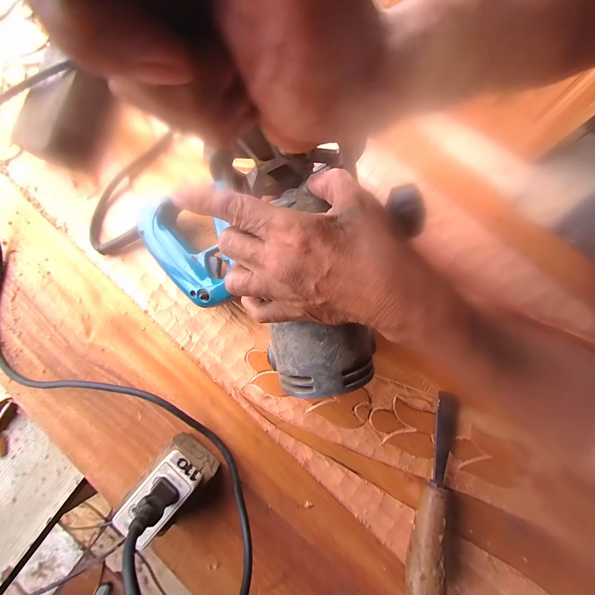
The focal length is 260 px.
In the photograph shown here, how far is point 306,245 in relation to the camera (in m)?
0.163

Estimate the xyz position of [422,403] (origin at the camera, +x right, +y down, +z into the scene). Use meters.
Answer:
(0.146, 0.123, 0.309)

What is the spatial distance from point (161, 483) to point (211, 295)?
18.5 cm

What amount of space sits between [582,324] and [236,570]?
0.485 m

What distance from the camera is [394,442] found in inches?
12.06

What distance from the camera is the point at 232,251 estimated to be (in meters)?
0.189

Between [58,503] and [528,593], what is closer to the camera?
[528,593]

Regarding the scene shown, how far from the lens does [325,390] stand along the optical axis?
0.736ft

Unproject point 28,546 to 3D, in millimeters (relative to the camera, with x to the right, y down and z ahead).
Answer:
(-336, 311, 330)

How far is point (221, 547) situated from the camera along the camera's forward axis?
29.6cm

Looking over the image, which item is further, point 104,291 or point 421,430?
point 104,291

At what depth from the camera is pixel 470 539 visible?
28.8 centimetres

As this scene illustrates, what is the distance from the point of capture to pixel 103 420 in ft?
1.043

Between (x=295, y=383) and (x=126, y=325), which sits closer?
(x=295, y=383)

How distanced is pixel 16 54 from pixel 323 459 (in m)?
0.679

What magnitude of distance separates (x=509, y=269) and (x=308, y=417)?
30.2 centimetres

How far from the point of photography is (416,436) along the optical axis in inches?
11.98

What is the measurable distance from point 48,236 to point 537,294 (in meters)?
0.614

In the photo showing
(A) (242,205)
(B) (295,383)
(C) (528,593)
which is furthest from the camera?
(C) (528,593)

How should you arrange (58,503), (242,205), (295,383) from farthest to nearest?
1. (58,503)
2. (295,383)
3. (242,205)

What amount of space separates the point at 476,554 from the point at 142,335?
0.453 meters

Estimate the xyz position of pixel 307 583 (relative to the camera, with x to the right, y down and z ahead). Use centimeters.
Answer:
(1.1, 31.0, 28.6)

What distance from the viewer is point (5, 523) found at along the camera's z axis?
336 mm
